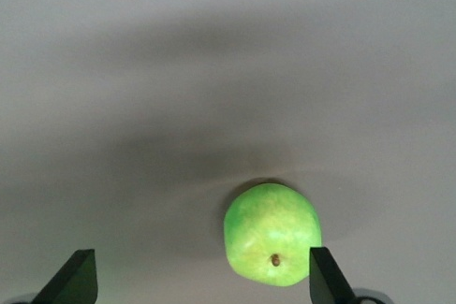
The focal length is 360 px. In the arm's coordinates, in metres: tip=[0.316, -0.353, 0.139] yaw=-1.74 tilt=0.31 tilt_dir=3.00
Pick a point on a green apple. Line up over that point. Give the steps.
Green apple: pixel (272, 224)
Where the gripper would land: (210, 121)
Offset right in the image ≈ 0.046 m
Offset up in the image ≈ -0.058 m
Image right, in the arm's axes = (cos(yaw), sin(yaw)) = (cos(-1.74), sin(-1.74)) = (-0.168, -0.986)
Image up, in the arm's axes = (-sin(yaw), cos(yaw)) = (0.986, -0.168)
Move = offset right × image right + offset up × image up = 0.046 × (-0.168, -0.986) + (-0.058) × (0.986, -0.168) = (-0.065, -0.036) m
Goal = tip + move = (0.316, -0.353) + (-0.065, -0.036) = (0.251, -0.389) m
Length of the move = √((-0.065)² + (-0.036)²) = 0.074 m
Lined up before moving (within 0.02 m)? 0.074 ≥ 0.02, so no
